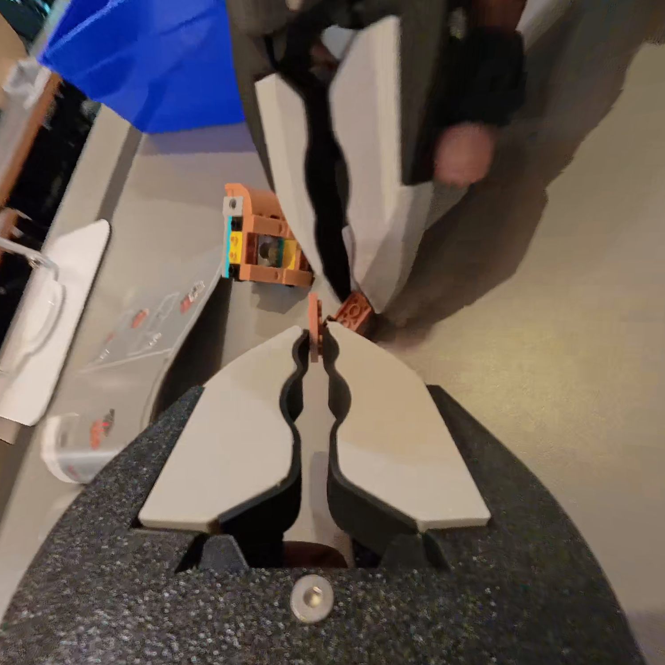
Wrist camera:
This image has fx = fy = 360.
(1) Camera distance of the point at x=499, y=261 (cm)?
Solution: about 16 cm
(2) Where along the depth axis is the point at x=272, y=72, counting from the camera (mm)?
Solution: about 137 mm
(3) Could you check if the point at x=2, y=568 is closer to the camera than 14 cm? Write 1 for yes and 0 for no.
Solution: 0
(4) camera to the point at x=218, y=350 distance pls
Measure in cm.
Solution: about 23 cm
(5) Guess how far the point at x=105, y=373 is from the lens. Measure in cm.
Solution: about 23 cm
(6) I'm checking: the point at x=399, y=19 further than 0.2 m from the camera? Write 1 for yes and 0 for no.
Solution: 0
